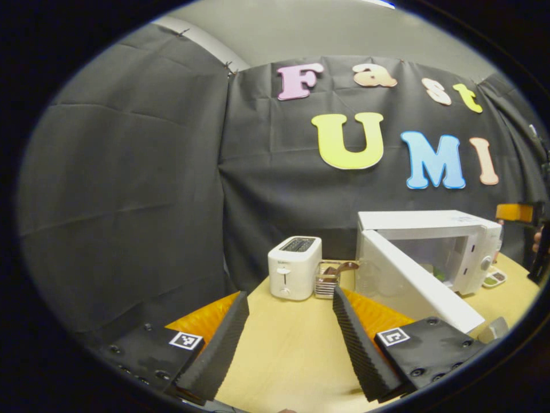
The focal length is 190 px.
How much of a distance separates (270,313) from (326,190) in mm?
609

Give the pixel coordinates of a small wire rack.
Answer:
(329, 278)

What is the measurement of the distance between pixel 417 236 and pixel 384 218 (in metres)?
0.161

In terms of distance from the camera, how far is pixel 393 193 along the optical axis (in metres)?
0.705

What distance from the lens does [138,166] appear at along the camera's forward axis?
1.673ft

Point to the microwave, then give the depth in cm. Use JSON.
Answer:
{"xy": [423, 229], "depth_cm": 31.8}

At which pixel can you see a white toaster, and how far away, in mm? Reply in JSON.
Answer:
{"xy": [293, 267], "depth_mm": 480}

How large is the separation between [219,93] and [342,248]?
1.180 meters

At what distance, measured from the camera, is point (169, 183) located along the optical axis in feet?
2.071

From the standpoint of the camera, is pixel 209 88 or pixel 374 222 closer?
pixel 374 222

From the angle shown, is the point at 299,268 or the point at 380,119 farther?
the point at 380,119

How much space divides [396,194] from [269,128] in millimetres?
722

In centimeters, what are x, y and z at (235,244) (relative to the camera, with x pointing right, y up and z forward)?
(-21.6, -23.1, 96.4)

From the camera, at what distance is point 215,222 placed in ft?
2.780

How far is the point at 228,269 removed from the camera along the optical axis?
1.020m

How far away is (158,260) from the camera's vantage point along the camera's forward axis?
0.557 metres

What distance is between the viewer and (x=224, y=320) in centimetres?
9.4

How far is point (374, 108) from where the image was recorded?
70.3 centimetres

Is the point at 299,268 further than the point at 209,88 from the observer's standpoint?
No

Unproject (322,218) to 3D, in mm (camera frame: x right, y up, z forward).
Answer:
(214, -63, 807)
